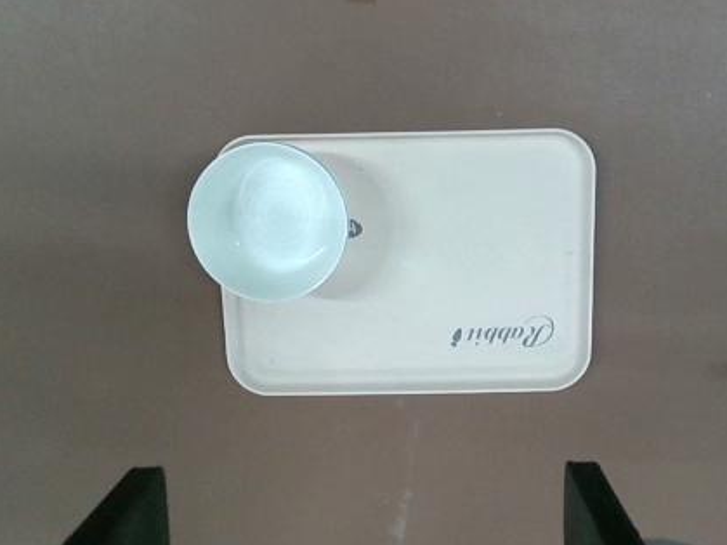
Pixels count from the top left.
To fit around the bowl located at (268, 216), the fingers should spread 0.120 m.
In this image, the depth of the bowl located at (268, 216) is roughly 0.536 m.
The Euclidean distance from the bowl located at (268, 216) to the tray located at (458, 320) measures 0.180 m.
